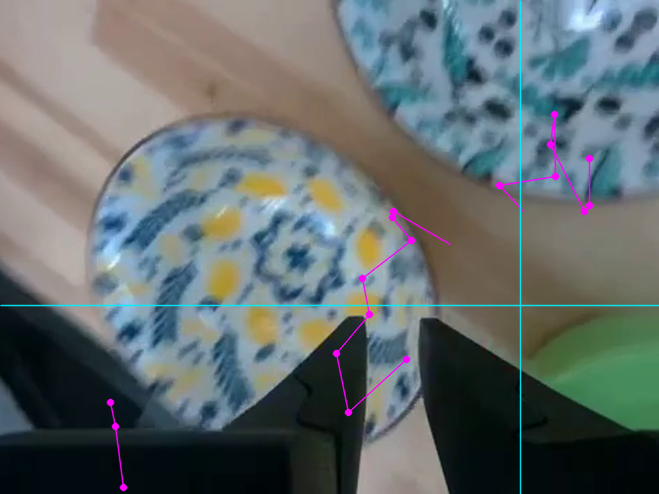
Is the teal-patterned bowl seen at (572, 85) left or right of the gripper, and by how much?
Right 5.8 cm

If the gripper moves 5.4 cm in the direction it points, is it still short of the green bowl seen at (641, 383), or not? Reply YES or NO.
NO

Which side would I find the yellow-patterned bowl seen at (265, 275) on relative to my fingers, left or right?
Left

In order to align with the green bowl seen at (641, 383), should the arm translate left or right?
Right

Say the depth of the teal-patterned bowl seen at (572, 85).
13.7 cm

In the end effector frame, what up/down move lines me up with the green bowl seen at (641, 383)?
Down 3.0 cm

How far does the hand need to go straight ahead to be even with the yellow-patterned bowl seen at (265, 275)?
8.5 cm

